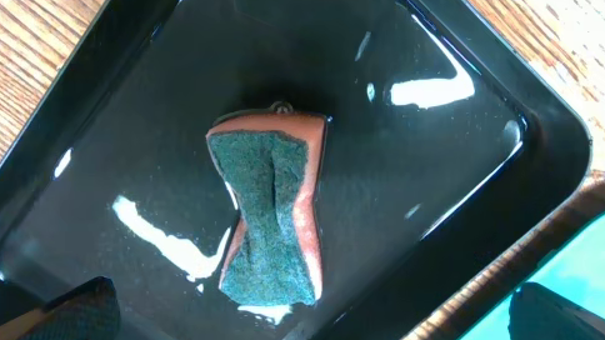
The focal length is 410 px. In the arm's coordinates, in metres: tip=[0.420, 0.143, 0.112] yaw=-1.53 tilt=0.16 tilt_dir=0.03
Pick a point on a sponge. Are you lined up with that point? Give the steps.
Sponge: pixel (268, 213)
Going straight down, the gripper lands at: (312, 179)
Gap right in the picture: about -0.019 m
Gap up in the picture: about -0.016 m
Picture right, in the arm's axes = (cos(yaw), sin(yaw)) = (cos(-1.53), sin(-1.53)) = (0.041, -0.999)
Picture up, in the arm's axes = (-sin(yaw), cos(yaw)) = (0.999, 0.041)
Move = gap right * picture right + gap up * picture up = -0.019 * (0.041, -0.999) + (-0.016) * (0.999, 0.041) = (-0.017, 0.018) m
Goal = tip + move = (0.420, 0.143) + (-0.017, 0.018) = (0.403, 0.161) m
Distance to move = sqrt((-0.017)^2 + 0.018^2) = 0.025 m
Lined up (within 0.02 m)? 0.025 >= 0.02, so no
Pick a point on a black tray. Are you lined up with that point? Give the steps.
Black tray: pixel (101, 119)
Going straight down, the gripper lands at: (312, 179)
Gap right in the picture: about -0.103 m
Gap up in the picture: about 0.018 m
Picture right, in the arm's axes = (cos(yaw), sin(yaw)) = (cos(-1.53), sin(-1.53)) = (0.041, -0.999)
Picture up, in the arm's axes = (-sin(yaw), cos(yaw)) = (0.999, 0.041)
Move = gap right * picture right + gap up * picture up = -0.103 * (0.041, -0.999) + 0.018 * (0.999, 0.041) = (0.014, 0.104) m
Goal = tip + move = (0.420, 0.143) + (0.014, 0.104) = (0.434, 0.247) m
Distance to move = sqrt(0.014^2 + 0.104^2) = 0.105 m
Lined up (within 0.02 m)? 0.105 >= 0.02, so no
